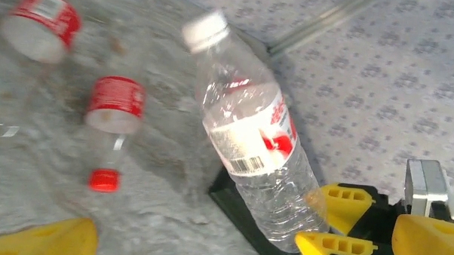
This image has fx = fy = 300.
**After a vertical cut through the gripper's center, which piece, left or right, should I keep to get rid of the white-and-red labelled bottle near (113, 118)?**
Right

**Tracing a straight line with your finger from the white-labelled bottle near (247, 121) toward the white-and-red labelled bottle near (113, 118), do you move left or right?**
Left

